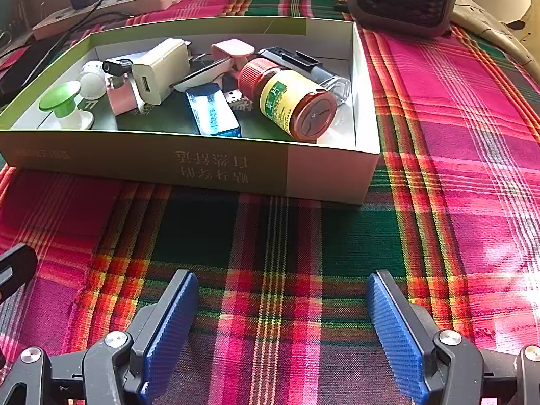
### I'd like to know the width of the red-capped jar at x=303, y=108. Measure in millimetres. Leave out the unit.
29

### Which of the two, the box at x=334, y=168 or the red-capped jar at x=303, y=108, is further from the camera?
red-capped jar

### Say how far the red-capped jar at x=303, y=108 is from the box at x=334, y=168. Measure in millimetres. Leave out the unit.
39

